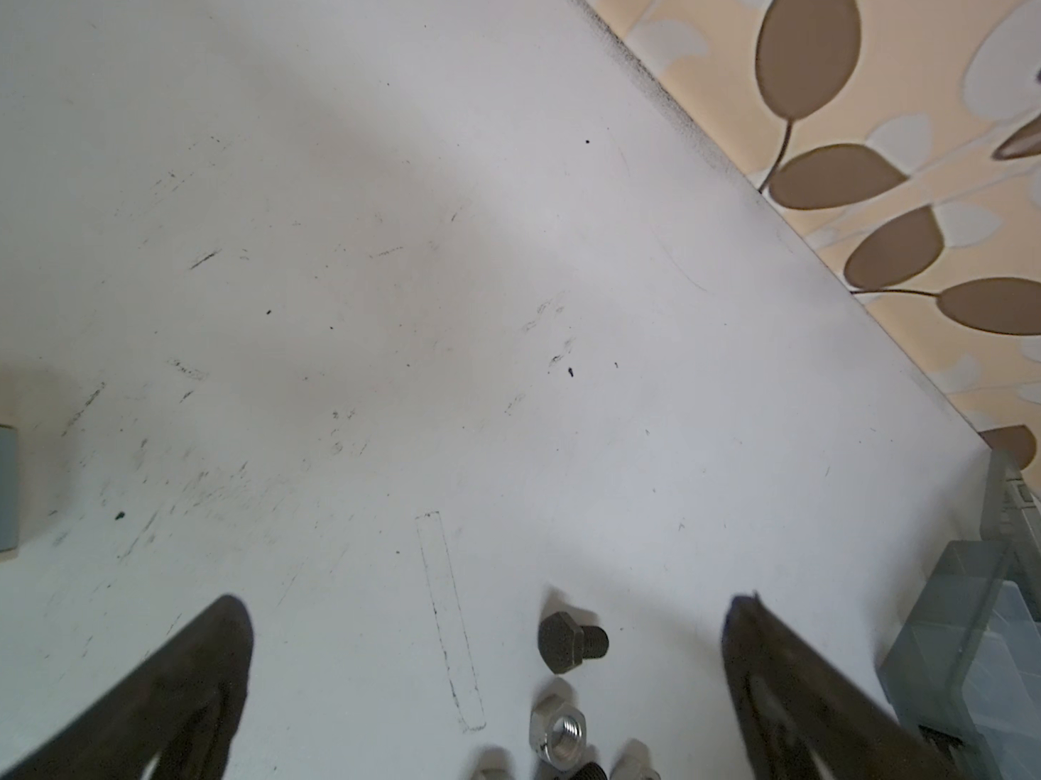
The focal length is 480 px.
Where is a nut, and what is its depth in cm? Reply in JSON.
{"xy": [554, 719], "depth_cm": 21.7}
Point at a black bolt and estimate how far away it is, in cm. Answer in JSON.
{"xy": [569, 642], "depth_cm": 22.2}
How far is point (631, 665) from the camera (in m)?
0.255
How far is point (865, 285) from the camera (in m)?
0.499
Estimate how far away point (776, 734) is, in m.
0.078
